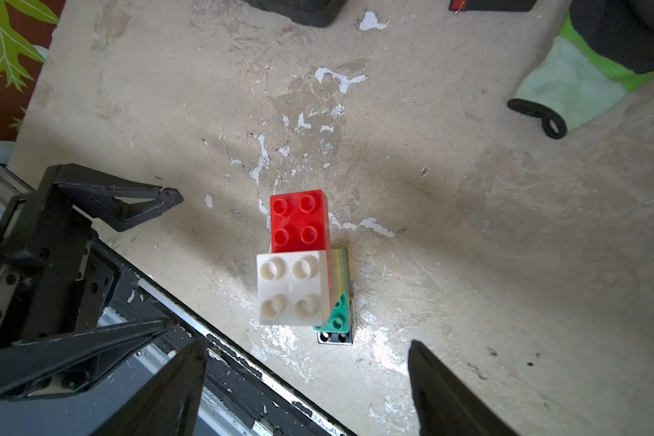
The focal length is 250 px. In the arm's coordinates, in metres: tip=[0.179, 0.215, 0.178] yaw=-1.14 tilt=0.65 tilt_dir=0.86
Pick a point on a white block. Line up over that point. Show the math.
White block: pixel (300, 259)
Spot straight below the gripper: (344, 299)
Gap right in the image ≈ -0.006 m
Gap up in the image ≈ 0.033 m
Image right, in the arm's axes = (cos(yaw), sin(yaw)) = (cos(-1.14), sin(-1.14)) = (0.418, -0.909)
Image up, in the arm's axes = (-sin(yaw), cos(yaw)) = (0.909, 0.418)
Move = gap right · image right + gap up · image up = -0.006 · (0.418, -0.909) + 0.033 · (0.909, 0.418) = (0.027, 0.019) m
Target = tip + move = (0.179, 0.215) + (0.027, 0.019) = (0.206, 0.234) m
Distance to move = √(0.027² + 0.019²) = 0.033 m
Already lined up (within 0.02 m)? 0.033 ≥ 0.02, so no
